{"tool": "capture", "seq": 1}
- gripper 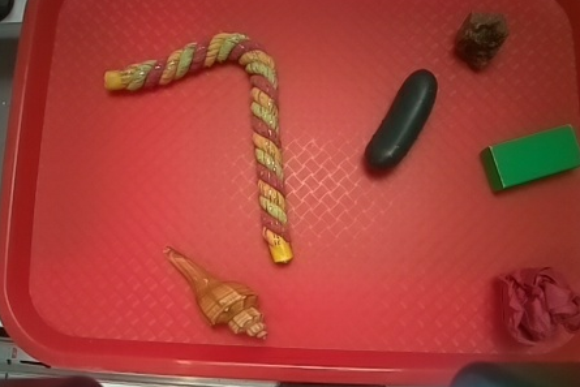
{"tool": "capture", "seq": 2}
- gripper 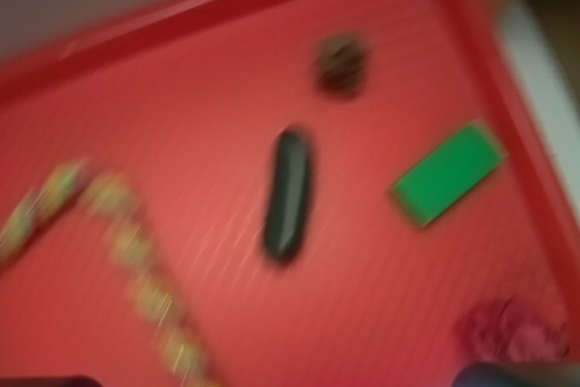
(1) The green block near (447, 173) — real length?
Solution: about 0.068 m
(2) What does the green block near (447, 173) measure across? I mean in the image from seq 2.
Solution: about 0.030 m
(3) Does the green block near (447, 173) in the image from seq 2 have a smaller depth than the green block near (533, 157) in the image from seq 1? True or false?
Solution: true
